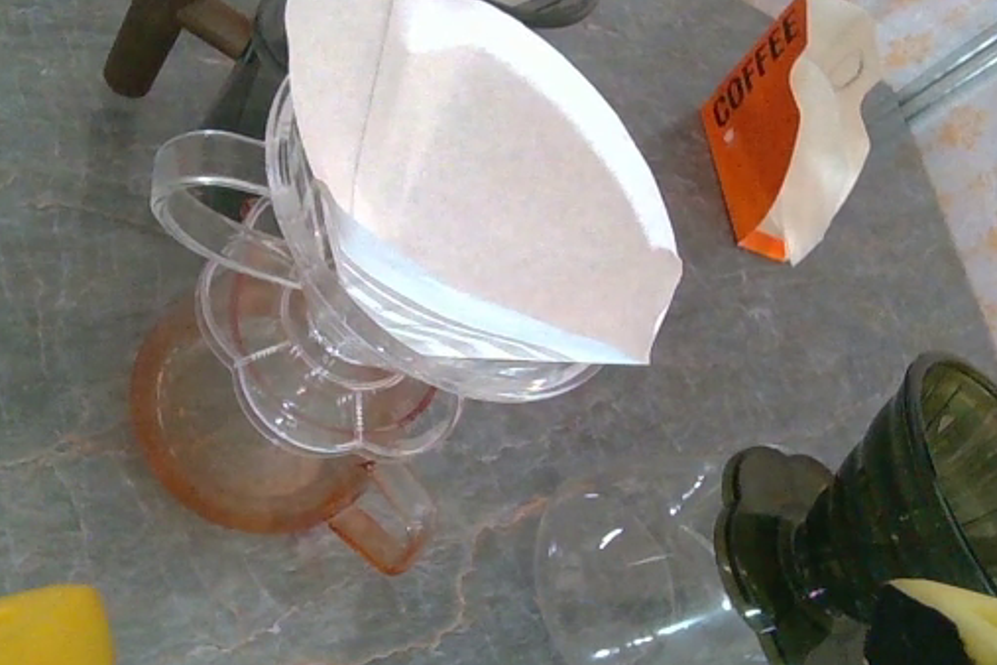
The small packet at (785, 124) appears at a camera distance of fifty-two centimetres.
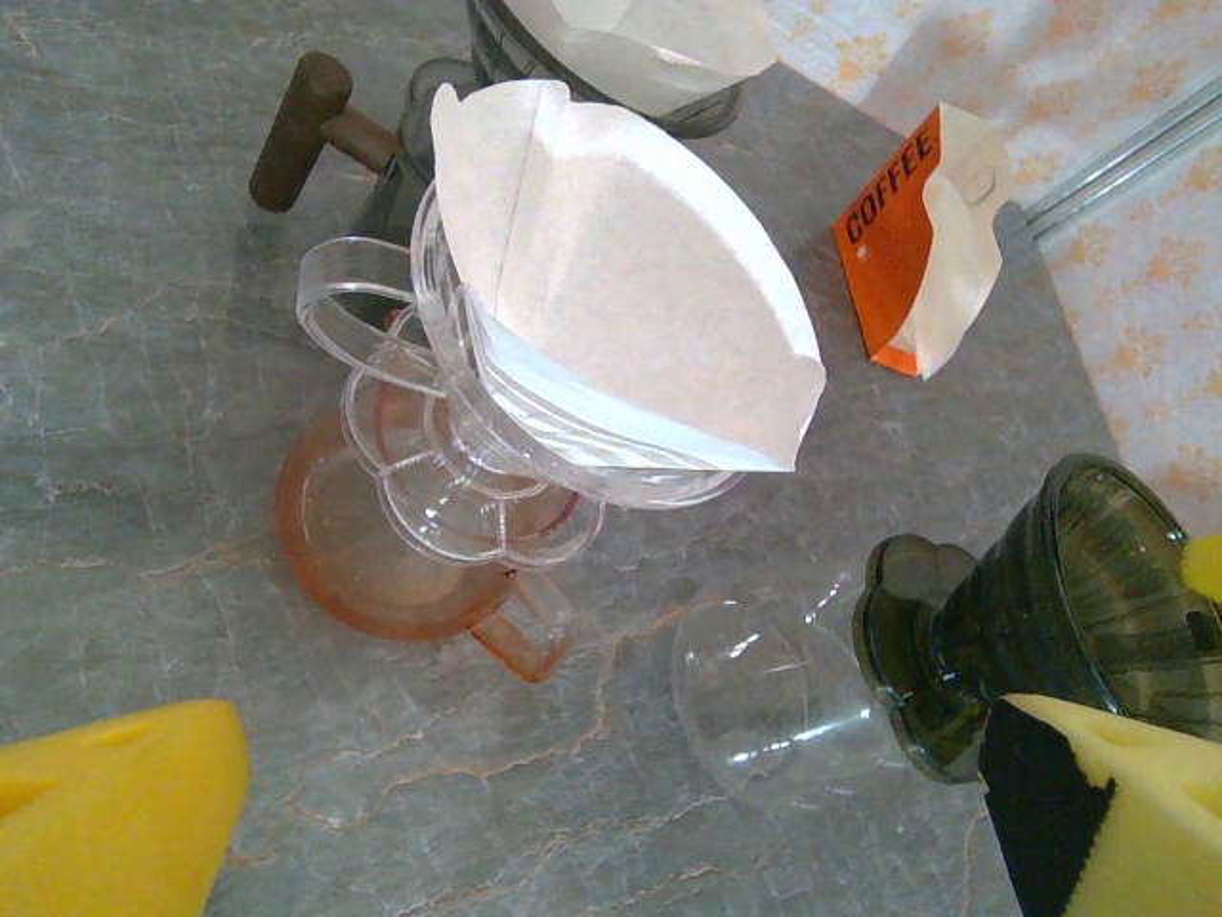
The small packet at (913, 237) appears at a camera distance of fifty-two centimetres.
